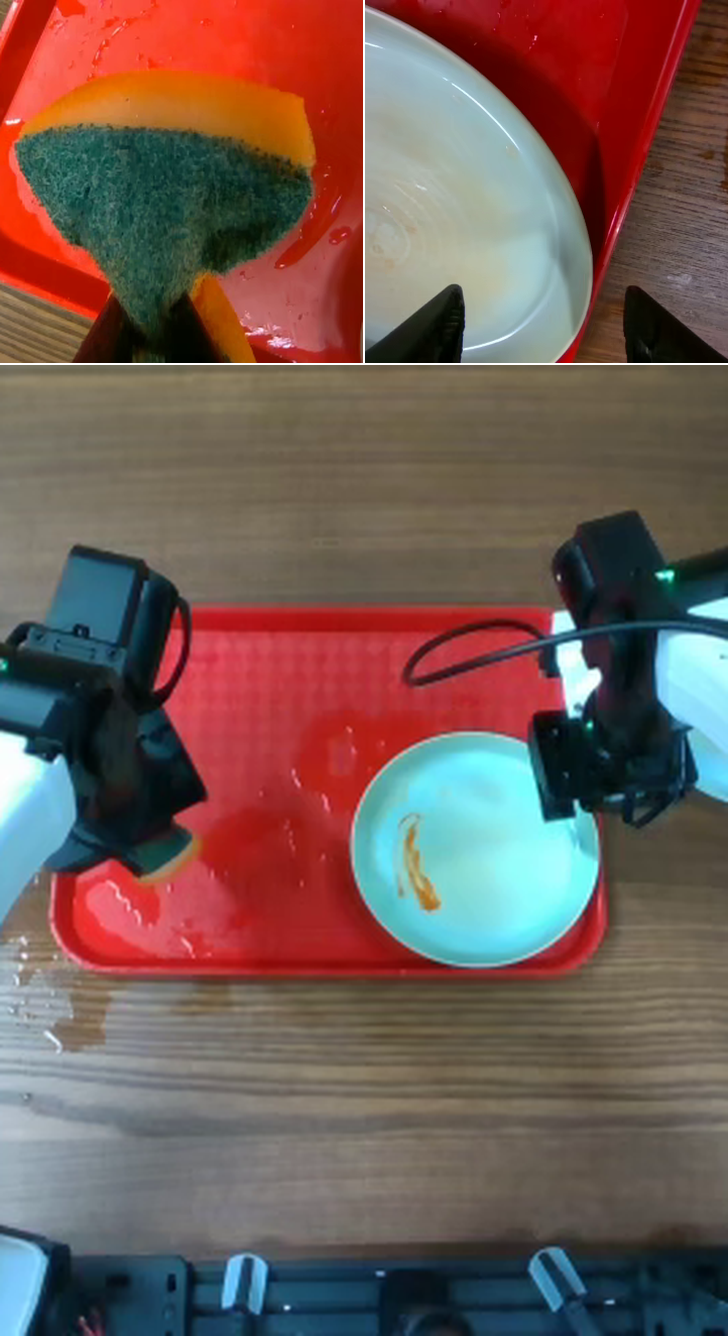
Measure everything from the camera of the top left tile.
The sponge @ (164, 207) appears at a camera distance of 81 millimeters.
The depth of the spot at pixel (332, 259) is 244 millimeters.
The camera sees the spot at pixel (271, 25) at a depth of 199 millimeters.
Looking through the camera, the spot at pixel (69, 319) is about 238 millimeters away.
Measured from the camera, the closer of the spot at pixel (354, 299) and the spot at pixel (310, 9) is the spot at pixel (310, 9).
